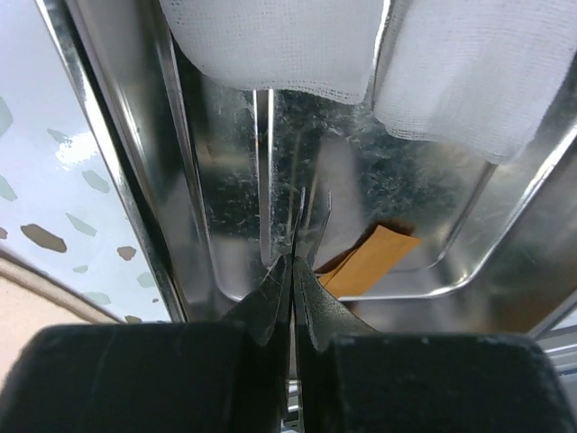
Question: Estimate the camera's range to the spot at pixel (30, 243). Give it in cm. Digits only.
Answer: 15.6

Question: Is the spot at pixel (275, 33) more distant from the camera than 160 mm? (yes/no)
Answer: No

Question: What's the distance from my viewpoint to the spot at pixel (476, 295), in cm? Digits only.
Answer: 19.2

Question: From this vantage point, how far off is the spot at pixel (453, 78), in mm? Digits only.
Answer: 98

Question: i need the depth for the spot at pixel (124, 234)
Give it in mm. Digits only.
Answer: 157

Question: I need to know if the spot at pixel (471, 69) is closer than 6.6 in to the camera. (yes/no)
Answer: Yes

